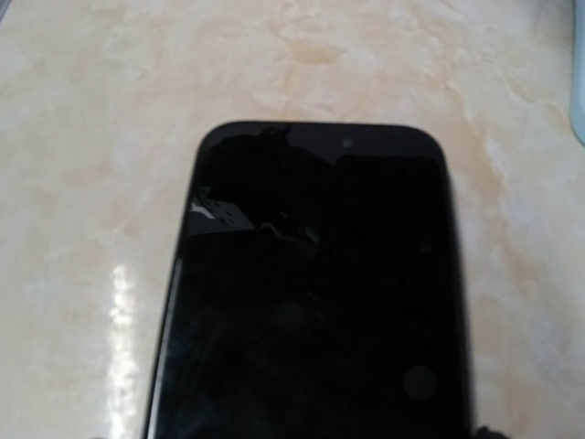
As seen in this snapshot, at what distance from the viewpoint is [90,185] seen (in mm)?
139

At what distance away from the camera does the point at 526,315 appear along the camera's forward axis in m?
0.114

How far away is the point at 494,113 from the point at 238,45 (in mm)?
98

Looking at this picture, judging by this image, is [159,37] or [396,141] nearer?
[396,141]

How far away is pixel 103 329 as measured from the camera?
11.5cm

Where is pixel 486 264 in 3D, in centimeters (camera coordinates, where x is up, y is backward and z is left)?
(-1.2, -12.2, -5.5)

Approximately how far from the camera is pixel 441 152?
13.2cm

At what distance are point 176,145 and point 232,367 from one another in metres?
0.076

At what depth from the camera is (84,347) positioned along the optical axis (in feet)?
0.368

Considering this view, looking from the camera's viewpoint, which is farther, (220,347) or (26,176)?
(26,176)

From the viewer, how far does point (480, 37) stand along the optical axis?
175 mm

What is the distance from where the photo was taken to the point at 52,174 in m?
0.142

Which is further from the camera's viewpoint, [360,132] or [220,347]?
[360,132]

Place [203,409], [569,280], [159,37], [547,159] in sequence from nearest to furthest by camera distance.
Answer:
[203,409] → [569,280] → [547,159] → [159,37]

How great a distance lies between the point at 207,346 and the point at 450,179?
8.6cm

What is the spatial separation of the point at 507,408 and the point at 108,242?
0.376 ft

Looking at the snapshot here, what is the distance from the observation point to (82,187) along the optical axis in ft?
0.456

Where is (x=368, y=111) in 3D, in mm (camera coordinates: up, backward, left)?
(36, -153, -27)

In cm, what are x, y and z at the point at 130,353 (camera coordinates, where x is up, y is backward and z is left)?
(-3.4, -11.1, 4.0)

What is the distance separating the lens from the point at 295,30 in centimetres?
17.7

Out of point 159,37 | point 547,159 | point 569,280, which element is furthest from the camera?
point 159,37

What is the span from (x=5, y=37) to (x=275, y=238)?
0.548ft

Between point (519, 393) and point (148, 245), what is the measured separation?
0.105 meters
